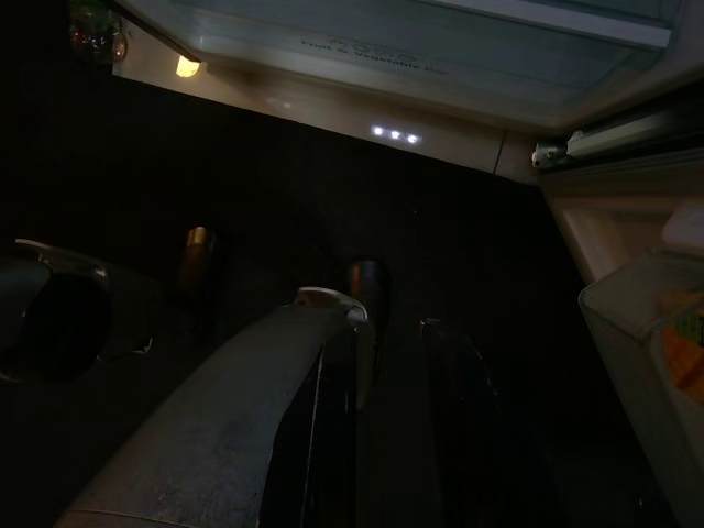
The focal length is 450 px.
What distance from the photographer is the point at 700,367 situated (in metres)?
0.269

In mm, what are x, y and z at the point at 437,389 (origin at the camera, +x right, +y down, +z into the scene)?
(17, 27, 91)

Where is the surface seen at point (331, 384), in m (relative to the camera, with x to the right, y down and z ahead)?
(-0.004, 0.025, 0.086)

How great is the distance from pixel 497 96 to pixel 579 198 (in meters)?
0.152

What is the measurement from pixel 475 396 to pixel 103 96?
0.781m

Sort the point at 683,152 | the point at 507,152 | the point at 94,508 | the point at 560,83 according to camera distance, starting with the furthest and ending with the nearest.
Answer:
the point at 507,152
the point at 560,83
the point at 683,152
the point at 94,508

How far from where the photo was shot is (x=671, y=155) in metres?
0.285

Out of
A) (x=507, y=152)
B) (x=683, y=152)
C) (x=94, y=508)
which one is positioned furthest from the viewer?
(x=507, y=152)

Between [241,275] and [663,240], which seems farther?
[241,275]

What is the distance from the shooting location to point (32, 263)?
0.328 m

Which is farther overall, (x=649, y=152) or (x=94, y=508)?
(x=649, y=152)

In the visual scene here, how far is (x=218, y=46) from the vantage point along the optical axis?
22.16 inches

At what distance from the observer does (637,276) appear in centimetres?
28.1

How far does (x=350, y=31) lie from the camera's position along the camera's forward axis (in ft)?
1.448

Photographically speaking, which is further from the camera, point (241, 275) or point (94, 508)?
point (241, 275)

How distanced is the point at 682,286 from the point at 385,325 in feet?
1.485

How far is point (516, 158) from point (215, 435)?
0.599 metres

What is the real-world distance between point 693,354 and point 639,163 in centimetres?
13.9

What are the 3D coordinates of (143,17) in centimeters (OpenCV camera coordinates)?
(-22.4, -25.7, 47.2)

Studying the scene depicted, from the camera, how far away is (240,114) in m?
0.667

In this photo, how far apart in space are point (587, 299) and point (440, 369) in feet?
0.790

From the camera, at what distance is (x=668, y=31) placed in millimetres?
286

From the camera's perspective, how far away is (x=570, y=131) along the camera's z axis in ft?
1.715
